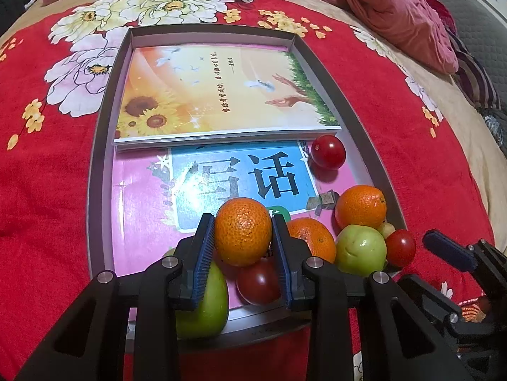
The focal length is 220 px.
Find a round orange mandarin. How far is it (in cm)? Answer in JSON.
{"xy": [243, 232], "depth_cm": 10.5}
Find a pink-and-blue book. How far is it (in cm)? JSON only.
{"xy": [242, 177], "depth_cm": 16.9}
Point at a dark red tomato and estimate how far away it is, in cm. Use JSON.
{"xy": [257, 280], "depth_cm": 11.2}
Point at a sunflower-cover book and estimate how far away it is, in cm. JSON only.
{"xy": [221, 91], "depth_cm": 20.1}
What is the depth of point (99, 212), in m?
0.117
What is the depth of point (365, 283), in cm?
6.8
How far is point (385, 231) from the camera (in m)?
0.145
